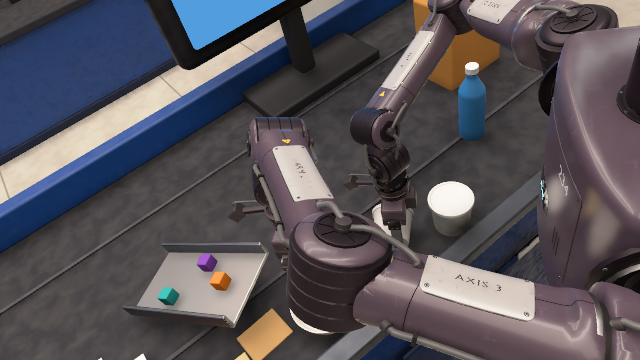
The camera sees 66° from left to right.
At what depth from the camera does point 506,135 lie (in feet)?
4.25

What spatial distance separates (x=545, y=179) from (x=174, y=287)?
84.0 centimetres

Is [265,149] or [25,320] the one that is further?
[25,320]

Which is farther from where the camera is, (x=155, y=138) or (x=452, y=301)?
(x=155, y=138)

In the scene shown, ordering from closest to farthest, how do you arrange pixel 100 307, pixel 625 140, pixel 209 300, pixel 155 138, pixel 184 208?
pixel 625 140, pixel 209 300, pixel 100 307, pixel 184 208, pixel 155 138

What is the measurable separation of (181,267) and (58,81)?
8.348 feet

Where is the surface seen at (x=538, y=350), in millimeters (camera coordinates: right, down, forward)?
(168, 131, 378)

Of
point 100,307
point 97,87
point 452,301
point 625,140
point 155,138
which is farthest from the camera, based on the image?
point 97,87

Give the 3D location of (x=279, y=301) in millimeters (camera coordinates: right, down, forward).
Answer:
(-91, 274, 1108)

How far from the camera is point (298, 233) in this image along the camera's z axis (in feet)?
1.45

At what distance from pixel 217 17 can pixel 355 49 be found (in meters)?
0.52

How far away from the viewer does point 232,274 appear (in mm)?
1066

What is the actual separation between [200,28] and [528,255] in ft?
3.58

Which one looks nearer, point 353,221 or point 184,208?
point 353,221

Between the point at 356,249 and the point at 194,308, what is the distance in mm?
725

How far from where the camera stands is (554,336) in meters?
0.38

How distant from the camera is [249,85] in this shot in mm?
1635

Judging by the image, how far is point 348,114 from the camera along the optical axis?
58.92 inches

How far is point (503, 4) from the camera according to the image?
78.9cm

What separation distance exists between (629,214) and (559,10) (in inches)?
14.52

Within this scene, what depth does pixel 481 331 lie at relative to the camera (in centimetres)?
39.2

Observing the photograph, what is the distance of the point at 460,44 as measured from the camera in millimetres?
1364

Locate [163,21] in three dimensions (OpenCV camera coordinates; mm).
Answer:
(-400, -405, 1255)
